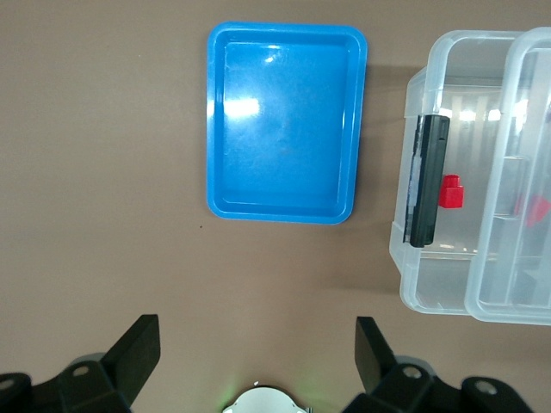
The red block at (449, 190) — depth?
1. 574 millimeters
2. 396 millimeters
1
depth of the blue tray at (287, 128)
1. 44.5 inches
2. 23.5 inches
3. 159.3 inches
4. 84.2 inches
2
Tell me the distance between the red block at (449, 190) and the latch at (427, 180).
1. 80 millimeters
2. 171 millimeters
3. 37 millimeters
2
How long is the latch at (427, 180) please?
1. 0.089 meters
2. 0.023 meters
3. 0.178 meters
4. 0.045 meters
3
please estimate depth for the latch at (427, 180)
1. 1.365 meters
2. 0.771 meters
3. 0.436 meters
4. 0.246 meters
3
